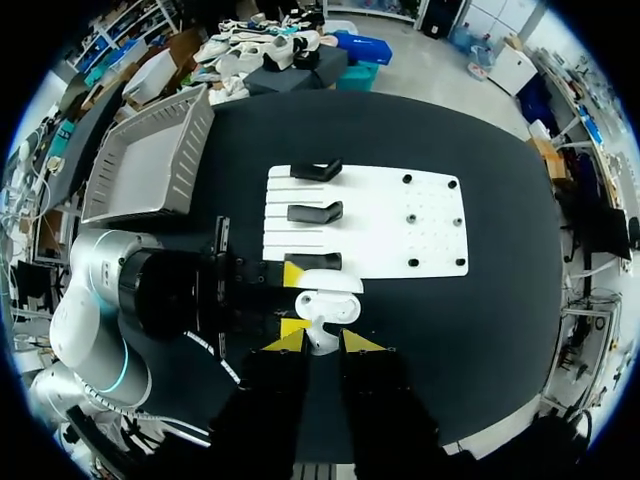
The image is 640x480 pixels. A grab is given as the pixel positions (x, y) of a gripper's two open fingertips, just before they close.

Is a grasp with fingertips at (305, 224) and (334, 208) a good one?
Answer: No

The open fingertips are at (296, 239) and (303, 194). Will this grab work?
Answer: Yes

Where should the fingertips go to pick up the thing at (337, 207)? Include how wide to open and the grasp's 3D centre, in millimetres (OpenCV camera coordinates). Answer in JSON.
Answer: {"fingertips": [[315, 233], [316, 202]], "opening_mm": 41, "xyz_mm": [-11, -43, 269]}

